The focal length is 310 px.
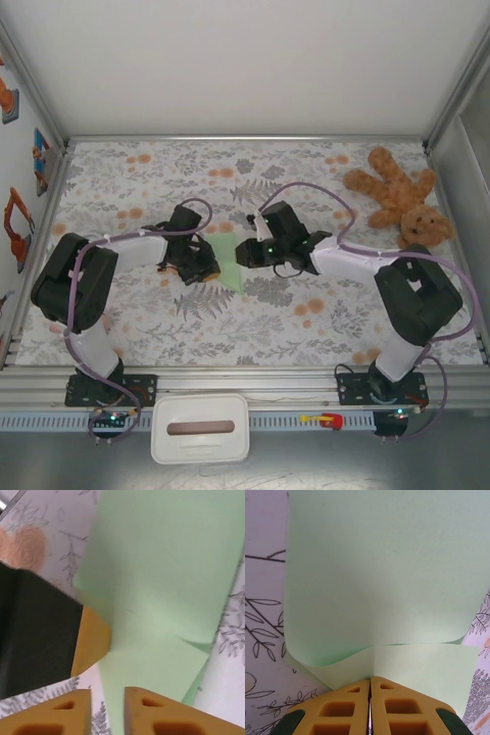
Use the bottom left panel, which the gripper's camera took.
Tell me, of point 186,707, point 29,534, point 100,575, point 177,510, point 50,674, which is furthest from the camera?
point 29,534

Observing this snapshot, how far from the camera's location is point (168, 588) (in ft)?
0.556

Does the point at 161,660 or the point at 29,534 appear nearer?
the point at 161,660

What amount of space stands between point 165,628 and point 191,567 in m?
0.035

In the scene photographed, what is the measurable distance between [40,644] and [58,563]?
88mm

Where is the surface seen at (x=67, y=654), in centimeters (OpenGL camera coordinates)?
(-2.7, -2.0, -15.0)

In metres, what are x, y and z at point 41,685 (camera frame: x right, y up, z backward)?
(-0.037, -0.033, -0.145)

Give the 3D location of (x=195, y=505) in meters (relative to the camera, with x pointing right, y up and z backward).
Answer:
(0.038, 0.056, -0.162)

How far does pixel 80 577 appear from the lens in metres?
0.204

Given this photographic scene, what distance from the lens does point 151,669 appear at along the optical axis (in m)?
0.172

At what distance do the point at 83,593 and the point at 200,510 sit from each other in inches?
3.44

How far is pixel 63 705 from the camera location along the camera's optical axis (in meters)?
0.082

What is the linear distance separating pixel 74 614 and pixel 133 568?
1.97 inches

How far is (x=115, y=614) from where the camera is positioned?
0.188 metres

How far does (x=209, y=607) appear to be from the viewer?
0.157m

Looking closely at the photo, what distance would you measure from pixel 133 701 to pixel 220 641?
84 mm

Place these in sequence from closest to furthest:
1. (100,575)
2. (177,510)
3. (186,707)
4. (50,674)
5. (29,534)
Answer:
(186,707) < (50,674) < (177,510) < (100,575) < (29,534)

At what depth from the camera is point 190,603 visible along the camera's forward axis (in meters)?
0.162

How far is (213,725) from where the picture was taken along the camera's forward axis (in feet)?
0.237

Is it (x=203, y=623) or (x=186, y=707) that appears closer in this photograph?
(x=186, y=707)

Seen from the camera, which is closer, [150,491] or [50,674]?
[50,674]

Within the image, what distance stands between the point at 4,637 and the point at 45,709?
72 mm

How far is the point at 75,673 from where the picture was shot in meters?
0.153
